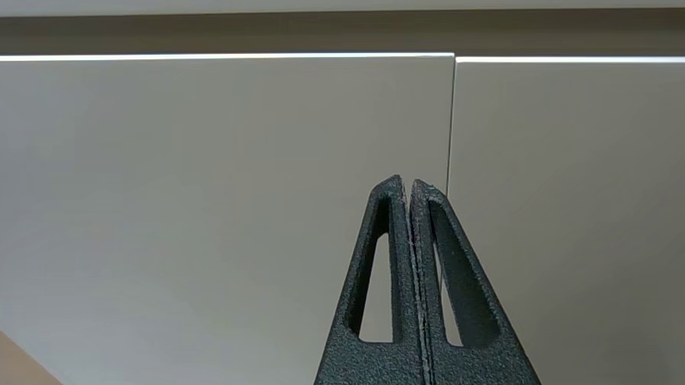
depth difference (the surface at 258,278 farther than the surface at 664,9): 0.185 meters
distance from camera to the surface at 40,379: 1.018 meters
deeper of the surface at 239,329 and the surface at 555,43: the surface at 239,329
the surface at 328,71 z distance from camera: 0.285 meters
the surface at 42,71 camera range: 0.317 meters
